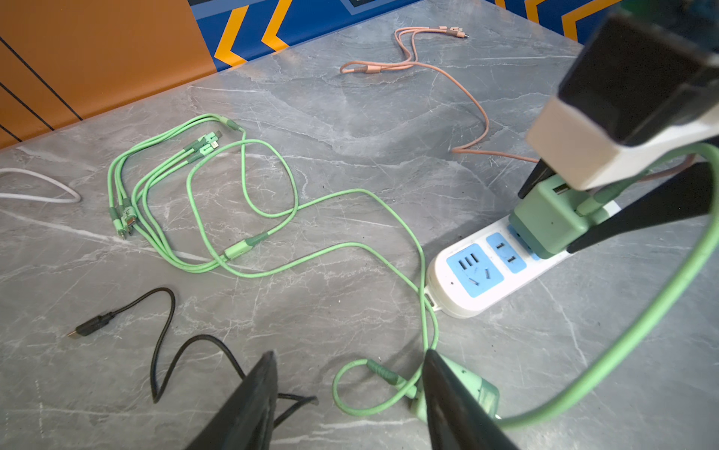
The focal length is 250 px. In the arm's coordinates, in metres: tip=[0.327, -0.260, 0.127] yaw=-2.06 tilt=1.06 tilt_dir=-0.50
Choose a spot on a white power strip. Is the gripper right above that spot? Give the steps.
White power strip: pixel (485, 266)
Where the gripper would land: (350, 381)
Gap right in the image ≈ 0.110 m
Gap up in the image ≈ 0.073 m
Image right, in the arm's axes = (cos(yaw), sin(yaw)) = (cos(-2.06), sin(-2.06)) = (-0.470, -0.883)
Image up, in the arm's axes = (-sin(yaw), cos(yaw)) = (0.883, -0.470)
Move = gap right · image right + gap up · image up = 0.110 · (-0.470, -0.883) + 0.073 · (0.883, -0.470) = (0.013, -0.131) m
Goal = tip + move = (0.327, -0.260) + (0.013, -0.131) = (0.340, -0.391) m
Distance to move = √(0.013² + (-0.131)²) = 0.132 m
Lined up (within 0.02 m)? 0.132 ≥ 0.02, so no
